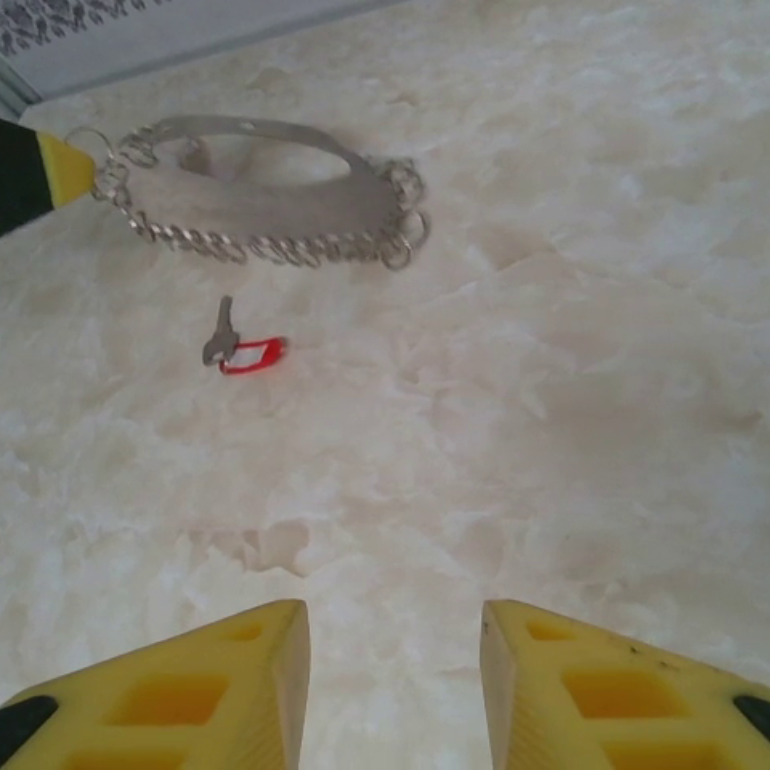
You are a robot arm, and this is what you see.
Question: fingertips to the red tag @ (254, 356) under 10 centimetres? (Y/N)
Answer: N.

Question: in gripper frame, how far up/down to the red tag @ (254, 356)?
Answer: 7.4 centimetres down.

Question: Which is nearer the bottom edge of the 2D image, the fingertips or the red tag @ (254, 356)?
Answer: The fingertips.

